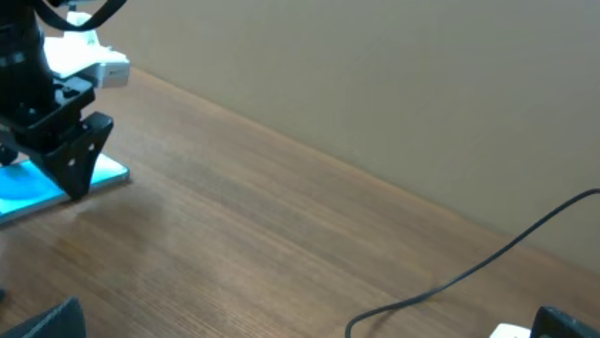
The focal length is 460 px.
### Work out which of the surface at (422, 304) and the surface at (522, 113) is closer to the camera.
1) the surface at (422, 304)
2) the surface at (522, 113)
1

### Work out which of the surface at (79, 233) and the surface at (528, 258) is closer to the camera.
1) the surface at (79, 233)
2) the surface at (528, 258)
1

### Work out which of the surface at (337, 79) and the surface at (146, 334) is closer to the camera.
1) the surface at (337, 79)
2) the surface at (146, 334)
2

